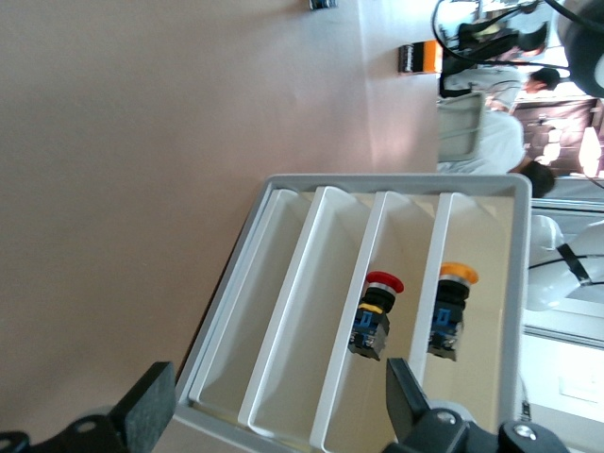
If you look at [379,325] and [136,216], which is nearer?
[136,216]

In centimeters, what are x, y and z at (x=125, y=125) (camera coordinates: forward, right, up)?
(28.7, -14.2, 8.3)

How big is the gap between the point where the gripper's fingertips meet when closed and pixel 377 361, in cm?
18.9

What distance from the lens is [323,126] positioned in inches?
23.07

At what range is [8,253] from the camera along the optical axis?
22.7cm

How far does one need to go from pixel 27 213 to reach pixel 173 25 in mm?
199

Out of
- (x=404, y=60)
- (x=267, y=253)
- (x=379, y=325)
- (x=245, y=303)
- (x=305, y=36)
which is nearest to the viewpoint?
(x=379, y=325)

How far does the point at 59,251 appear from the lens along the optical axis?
25.3cm

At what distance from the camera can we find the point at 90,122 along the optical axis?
26.3 centimetres

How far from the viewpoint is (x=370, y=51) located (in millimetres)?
742

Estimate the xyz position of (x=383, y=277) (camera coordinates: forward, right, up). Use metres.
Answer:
(0.350, 0.075, -0.045)

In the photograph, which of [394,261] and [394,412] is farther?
[394,261]

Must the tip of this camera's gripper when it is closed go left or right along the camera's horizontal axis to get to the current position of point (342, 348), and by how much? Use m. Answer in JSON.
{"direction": "right", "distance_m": 0.042}

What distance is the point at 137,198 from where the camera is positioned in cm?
30.3

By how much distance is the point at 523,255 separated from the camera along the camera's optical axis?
0.301 metres

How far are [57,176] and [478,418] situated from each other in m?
0.355

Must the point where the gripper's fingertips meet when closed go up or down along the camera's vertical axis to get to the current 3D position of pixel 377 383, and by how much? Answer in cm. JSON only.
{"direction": "down", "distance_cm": 7.0}

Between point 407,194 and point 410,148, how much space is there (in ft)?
2.565

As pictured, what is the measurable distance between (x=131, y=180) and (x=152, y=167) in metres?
0.023

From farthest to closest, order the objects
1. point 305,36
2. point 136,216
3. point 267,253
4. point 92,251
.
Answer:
1. point 305,36
2. point 267,253
3. point 136,216
4. point 92,251

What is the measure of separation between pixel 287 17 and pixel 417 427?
1.628 feet

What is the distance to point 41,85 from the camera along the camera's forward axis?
9.24 inches

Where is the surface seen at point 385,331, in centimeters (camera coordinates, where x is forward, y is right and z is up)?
(33.4, 7.4, -9.3)

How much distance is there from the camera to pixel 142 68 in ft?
0.970

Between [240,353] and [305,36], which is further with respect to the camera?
[305,36]

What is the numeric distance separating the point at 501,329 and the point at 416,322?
2.48 inches

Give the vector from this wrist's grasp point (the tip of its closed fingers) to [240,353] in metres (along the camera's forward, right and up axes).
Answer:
(0.212, -0.056, -0.064)
